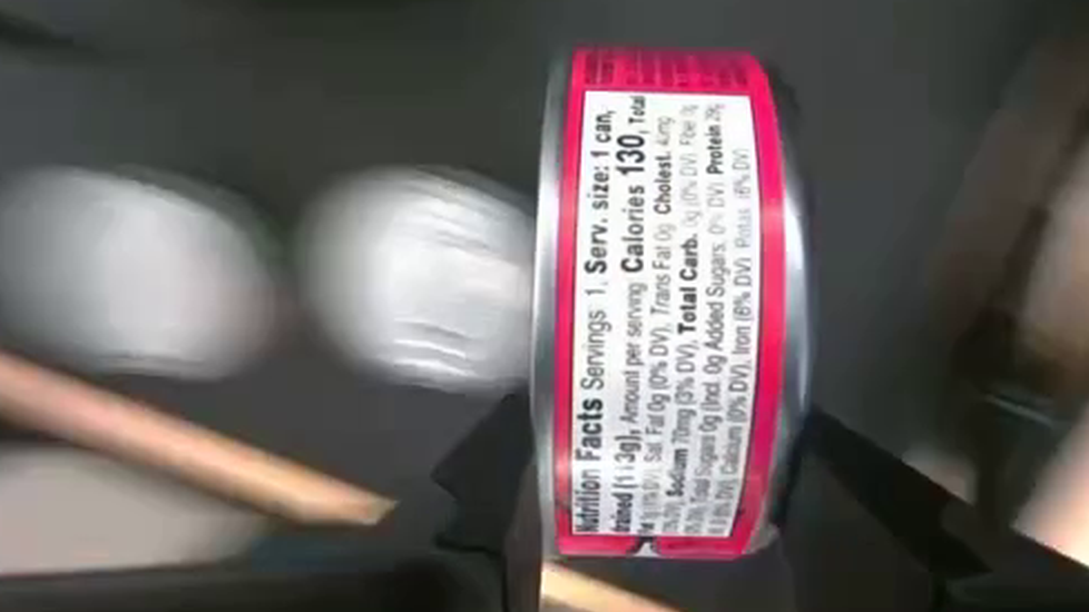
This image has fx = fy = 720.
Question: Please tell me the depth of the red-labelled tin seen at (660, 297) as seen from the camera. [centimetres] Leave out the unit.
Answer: 8.2

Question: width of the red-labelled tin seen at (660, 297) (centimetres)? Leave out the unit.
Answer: 3.1

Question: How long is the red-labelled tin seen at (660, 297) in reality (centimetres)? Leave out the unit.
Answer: 6.7

